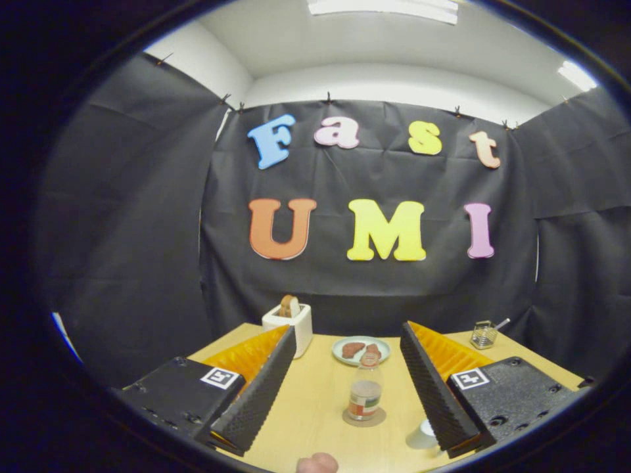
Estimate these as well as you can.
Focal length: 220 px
Prompt: Is the gap between the camera and the surface at x=445, y=167 smaller than 20 inches? True or false?
Response: False.

Prompt: Find the depth of the white toaster at x=303, y=330.
Response: 25.7 inches.

Prompt: How far does the surface at x=284, y=171 lie from the point of view of this shot?
Response: 39.7 inches.

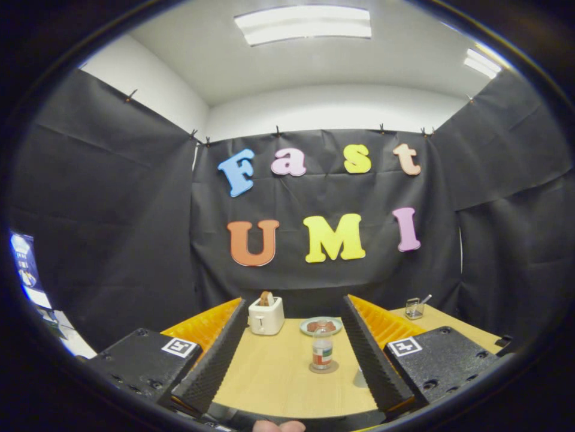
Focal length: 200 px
Prompt: Is the gap between the camera and the surface at x=281, y=140 smaller than 27 inches? True or false?
Response: False.

Prompt: Find the depth of the white toaster at x=266, y=315.
Response: 28.7 inches.

Prompt: How far does the surface at x=307, y=235 lie from the point of view of this shot?
Response: 44.2 inches.

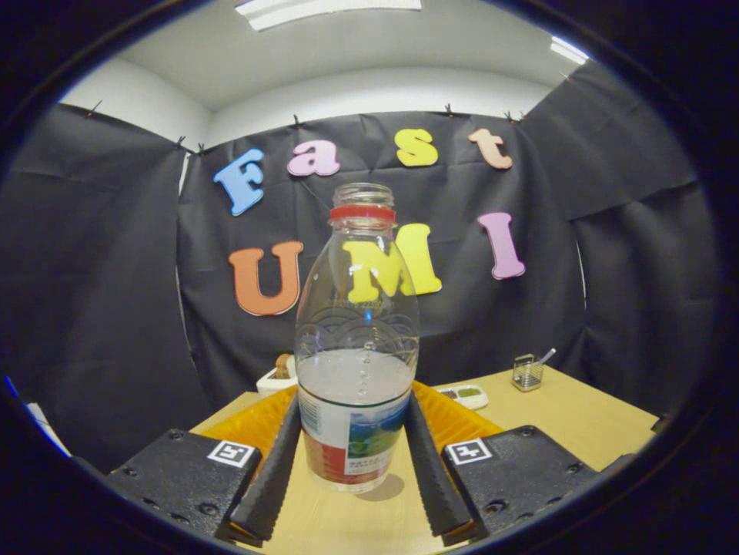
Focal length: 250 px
Prompt: Is the gap between the camera and the small flat white tray at x=466, y=395 smaller than 10 inches? True or false?
Response: False.

Prompt: Find the depth of the white dish at x=272, y=384.
Response: 22.2 inches.

Prompt: How far does the surface at x=531, y=221 lie from the point of view of this shot?
Response: 37.6 inches.

